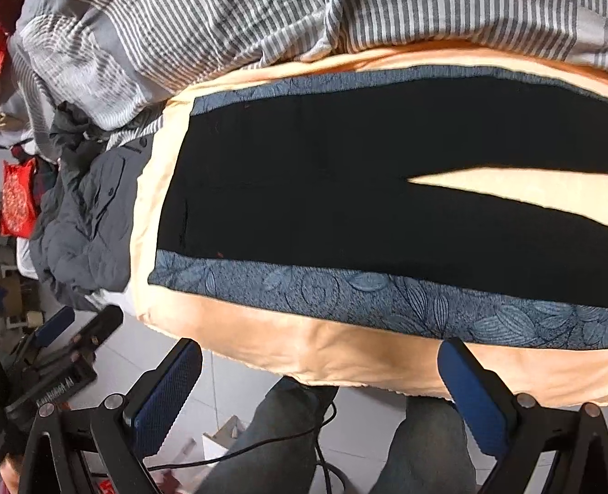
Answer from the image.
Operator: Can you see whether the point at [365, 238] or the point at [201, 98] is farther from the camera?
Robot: the point at [201, 98]
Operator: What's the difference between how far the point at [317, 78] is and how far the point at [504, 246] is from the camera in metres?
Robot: 0.145 m
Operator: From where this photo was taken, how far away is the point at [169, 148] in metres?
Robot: 0.487 m
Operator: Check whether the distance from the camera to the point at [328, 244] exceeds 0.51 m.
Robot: no
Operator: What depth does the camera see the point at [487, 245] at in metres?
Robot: 0.256 m
